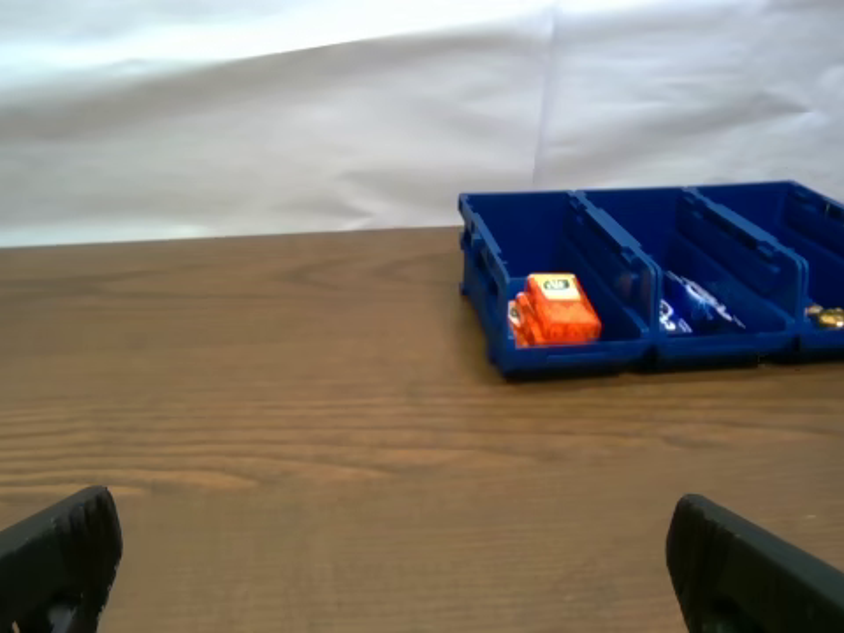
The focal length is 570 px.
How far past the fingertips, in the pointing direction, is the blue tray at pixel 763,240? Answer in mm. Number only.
316
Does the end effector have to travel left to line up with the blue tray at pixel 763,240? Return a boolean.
false
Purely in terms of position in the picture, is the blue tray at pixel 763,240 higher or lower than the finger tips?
higher
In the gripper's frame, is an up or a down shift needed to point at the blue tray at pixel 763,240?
down
